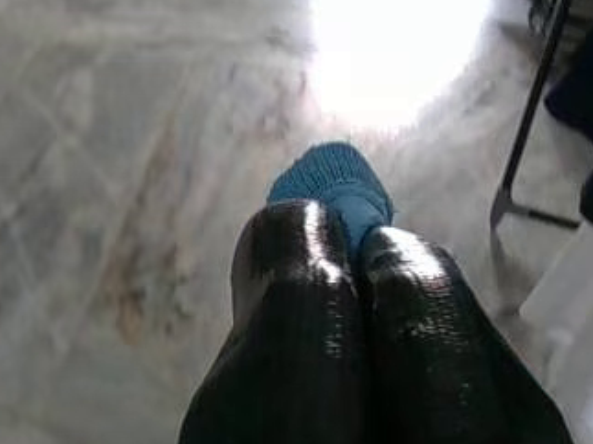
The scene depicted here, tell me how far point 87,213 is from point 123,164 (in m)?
0.118

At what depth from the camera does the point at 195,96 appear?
1.292 meters

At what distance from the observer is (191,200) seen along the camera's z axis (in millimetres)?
1105

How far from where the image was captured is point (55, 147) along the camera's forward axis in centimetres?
115.4

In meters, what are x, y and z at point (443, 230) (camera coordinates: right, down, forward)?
(0.222, 0.012, 1.126)

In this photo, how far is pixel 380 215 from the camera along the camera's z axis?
0.100 m

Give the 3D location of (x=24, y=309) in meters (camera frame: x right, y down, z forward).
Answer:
(-0.341, 0.109, 0.933)

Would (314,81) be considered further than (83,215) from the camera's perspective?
Yes

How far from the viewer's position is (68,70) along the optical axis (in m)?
1.302

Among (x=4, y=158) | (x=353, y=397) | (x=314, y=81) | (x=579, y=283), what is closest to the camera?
(x=353, y=397)

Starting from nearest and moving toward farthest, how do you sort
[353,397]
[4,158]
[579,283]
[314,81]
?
1. [353,397]
2. [579,283]
3. [4,158]
4. [314,81]

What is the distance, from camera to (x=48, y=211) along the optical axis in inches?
41.43

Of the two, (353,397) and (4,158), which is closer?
(353,397)

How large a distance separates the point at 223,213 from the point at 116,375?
11.98 inches

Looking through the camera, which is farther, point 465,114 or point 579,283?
point 465,114

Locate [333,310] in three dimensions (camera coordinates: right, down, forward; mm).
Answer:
(3, 8, 70)

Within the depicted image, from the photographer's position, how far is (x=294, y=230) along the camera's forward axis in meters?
0.085

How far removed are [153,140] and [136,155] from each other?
0.148ft

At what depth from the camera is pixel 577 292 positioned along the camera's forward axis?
0.877 meters

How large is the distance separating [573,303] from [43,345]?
0.640 m

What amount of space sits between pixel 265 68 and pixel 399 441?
1355 mm

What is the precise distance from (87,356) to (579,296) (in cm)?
58.9

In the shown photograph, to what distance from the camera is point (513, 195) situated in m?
1.196
